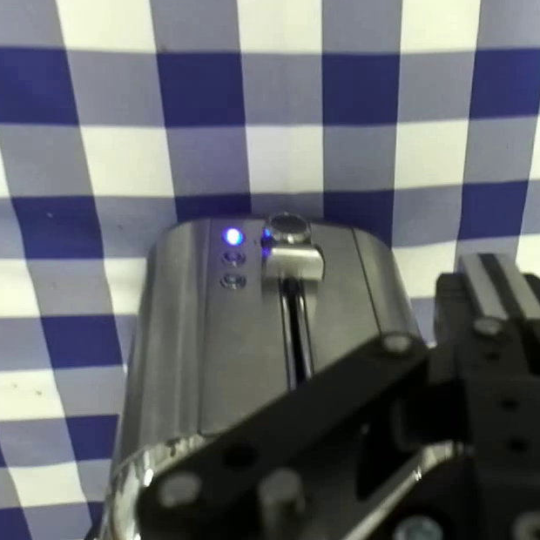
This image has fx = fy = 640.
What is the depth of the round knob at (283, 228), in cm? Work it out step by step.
Real size ≈ 2.3 cm
Edges: (264, 228), (309, 228)
Size in the image = 309 − 264 = 45 px
Distance = focal length × real size / size in the image = 640 × 2.3 / 45 = 32.7 cm
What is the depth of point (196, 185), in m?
0.371
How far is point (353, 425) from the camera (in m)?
0.100
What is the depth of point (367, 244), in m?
0.353
